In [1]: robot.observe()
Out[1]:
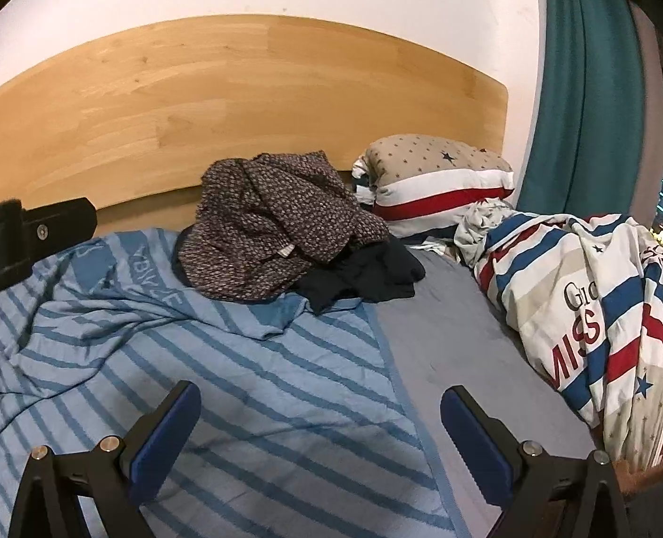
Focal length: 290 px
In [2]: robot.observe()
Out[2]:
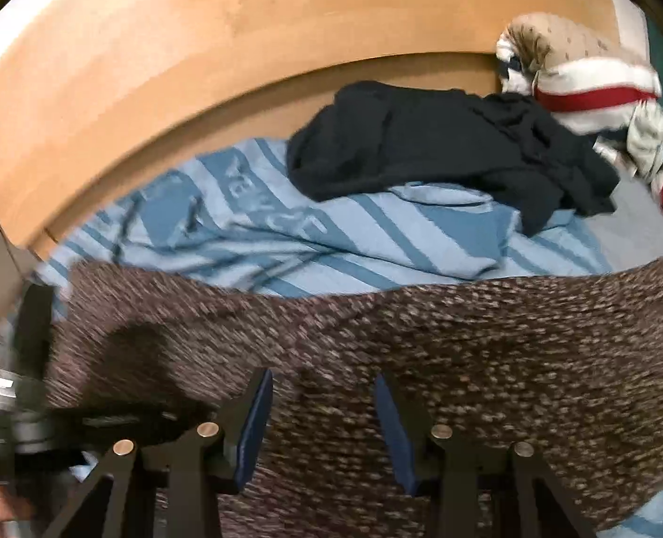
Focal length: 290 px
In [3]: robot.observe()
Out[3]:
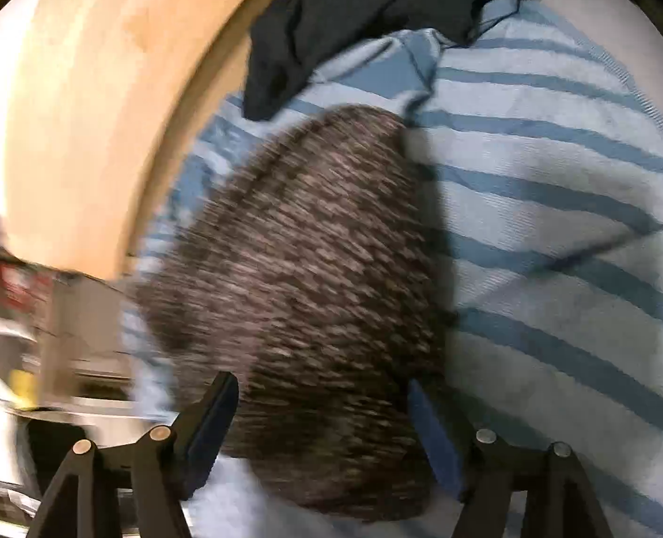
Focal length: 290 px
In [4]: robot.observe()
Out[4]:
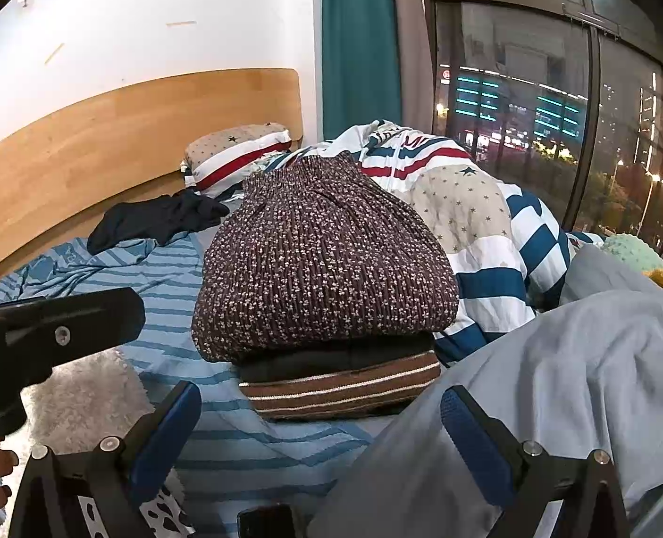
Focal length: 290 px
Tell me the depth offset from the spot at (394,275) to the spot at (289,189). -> 75 millimetres
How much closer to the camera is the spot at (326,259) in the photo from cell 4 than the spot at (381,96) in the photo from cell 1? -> 351 millimetres
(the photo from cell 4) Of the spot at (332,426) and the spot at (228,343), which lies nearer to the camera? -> the spot at (228,343)
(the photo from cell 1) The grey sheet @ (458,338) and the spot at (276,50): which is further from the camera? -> the spot at (276,50)
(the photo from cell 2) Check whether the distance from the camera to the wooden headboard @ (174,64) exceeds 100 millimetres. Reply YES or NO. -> YES
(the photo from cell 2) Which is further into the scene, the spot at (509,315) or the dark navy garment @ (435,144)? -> the dark navy garment @ (435,144)
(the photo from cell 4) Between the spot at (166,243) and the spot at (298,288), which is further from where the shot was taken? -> the spot at (166,243)
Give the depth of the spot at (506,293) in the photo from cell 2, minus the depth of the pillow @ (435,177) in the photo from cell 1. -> -329 millimetres
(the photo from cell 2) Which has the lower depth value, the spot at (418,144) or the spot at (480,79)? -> the spot at (418,144)
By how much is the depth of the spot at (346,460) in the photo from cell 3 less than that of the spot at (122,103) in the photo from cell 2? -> 175 millimetres
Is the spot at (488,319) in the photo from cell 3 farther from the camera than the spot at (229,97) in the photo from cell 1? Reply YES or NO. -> NO
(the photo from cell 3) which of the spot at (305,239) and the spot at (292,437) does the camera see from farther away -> the spot at (305,239)
